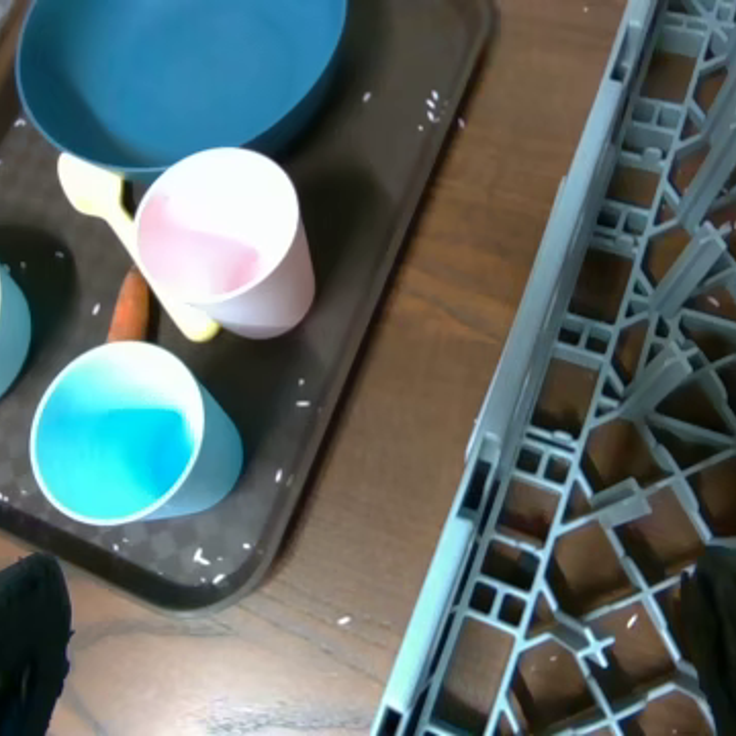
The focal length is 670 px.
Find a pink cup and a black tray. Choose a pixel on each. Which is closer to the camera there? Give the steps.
Pink cup: at (221, 236), depth ≈ 34.1 cm
Black tray: at (358, 164), depth ≈ 39.0 cm
Compare the depths: 34.1 < 39.0
Answer: pink cup
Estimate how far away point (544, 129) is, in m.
0.382
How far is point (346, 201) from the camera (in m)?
0.384
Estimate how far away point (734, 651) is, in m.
0.077
